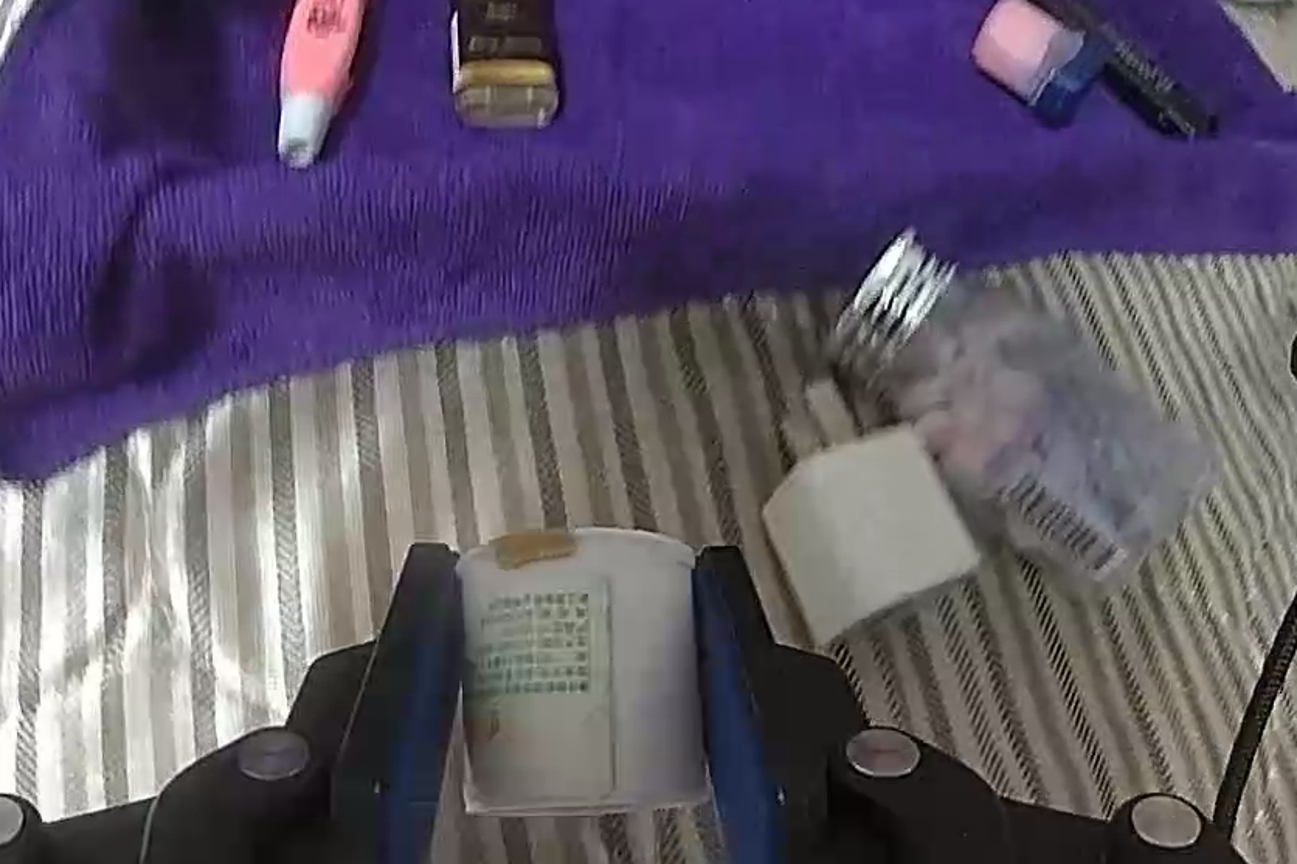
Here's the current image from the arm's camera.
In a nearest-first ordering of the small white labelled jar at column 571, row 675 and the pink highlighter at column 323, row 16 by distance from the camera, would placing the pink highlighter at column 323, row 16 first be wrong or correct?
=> wrong
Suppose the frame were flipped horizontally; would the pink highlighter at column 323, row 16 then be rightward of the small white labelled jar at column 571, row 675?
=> yes
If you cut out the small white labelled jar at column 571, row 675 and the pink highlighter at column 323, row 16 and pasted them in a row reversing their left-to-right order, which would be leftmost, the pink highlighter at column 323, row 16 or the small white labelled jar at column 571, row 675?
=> the small white labelled jar
